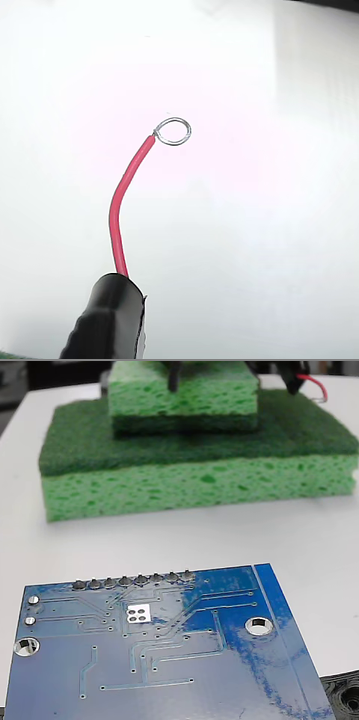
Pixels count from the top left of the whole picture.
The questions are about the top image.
Query: I need the depth offset of the spot at 255,48 relative to the spot at 259,226, please.
Result: 4.8 cm
Query: Can you estimate how far the spot at 93,274 is from the spot at 176,279?
Result: 3.9 cm
Query: Say the depth of the spot at 176,279.
Result: 23.6 cm
Query: Between the spot at 259,226 and the spot at 70,12, how far is it?
Result: 18.1 cm
Query: What's the camera's distance to the spot at 47,182?
Result: 25.7 cm
Query: Of the spot at 70,12 and the spot at 93,274, which is a longer way from the camera?
Result: The spot at 70,12
Query: Work out how far the spot at 181,113 is from the camera's viewpoint.
Result: 27.5 cm
